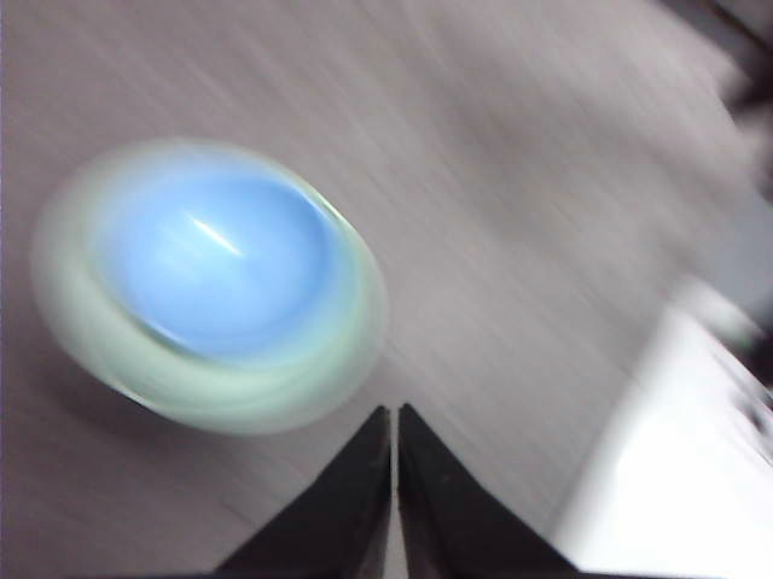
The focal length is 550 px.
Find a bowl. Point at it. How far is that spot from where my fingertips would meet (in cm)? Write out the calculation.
Where the fingertips would meet: at (399, 421), depth ≈ 12.3 cm
Bowl: at (218, 258), depth ≈ 35.0 cm
Ahead = object depth − fingertip depth = 35.0 − 12.3 = 22.7 cm
Right of the fingertips ≈ -11.4 cm
Down from the fingertips ≈ -5.0 cm
Distance = √(ahead² + right² + down²) = √(22.7² + (-11.4)² + (-5.0)²) = 25.9 cm
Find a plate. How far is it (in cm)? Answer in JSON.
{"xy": [308, 385], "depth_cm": 36.1}
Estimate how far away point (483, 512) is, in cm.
7.8
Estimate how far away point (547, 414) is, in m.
0.408
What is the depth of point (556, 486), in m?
0.379
